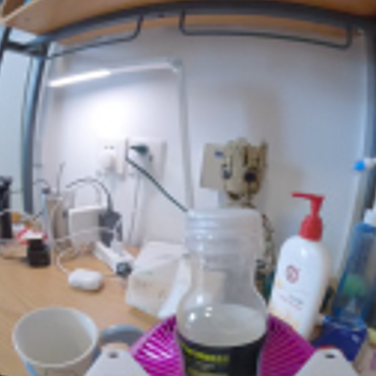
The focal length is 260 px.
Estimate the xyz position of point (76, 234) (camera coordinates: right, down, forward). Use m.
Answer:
(-0.234, 0.091, 0.500)

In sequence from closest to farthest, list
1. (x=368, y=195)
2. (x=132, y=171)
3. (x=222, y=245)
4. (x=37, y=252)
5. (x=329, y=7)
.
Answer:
(x=222, y=245)
(x=329, y=7)
(x=368, y=195)
(x=37, y=252)
(x=132, y=171)

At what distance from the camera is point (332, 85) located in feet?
1.45

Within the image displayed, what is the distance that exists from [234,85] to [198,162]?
179 mm

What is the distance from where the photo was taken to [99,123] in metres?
0.61

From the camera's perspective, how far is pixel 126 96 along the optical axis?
576mm

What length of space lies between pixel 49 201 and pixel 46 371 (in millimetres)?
409

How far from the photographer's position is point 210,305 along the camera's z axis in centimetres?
10.4

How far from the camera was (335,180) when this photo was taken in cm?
46.5

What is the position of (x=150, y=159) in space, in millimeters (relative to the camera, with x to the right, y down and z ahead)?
(-83, -63, 572)

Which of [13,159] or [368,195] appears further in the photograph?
[13,159]

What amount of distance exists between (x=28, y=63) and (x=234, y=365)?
2.918 ft

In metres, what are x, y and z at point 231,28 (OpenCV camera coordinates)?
(0.080, -0.341, 0.472)

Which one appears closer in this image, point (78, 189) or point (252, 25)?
point (252, 25)

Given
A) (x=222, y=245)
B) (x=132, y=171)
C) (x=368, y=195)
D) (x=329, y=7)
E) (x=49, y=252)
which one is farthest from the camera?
(x=132, y=171)

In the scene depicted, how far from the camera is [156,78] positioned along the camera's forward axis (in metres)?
0.55

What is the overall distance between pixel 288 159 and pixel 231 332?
450 mm

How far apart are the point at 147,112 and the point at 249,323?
532 mm

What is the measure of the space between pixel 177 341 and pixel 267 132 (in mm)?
462

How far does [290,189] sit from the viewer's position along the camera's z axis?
19.56 inches

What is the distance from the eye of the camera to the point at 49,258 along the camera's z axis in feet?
1.50

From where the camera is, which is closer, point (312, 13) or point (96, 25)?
point (312, 13)

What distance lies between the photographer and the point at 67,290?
379 mm
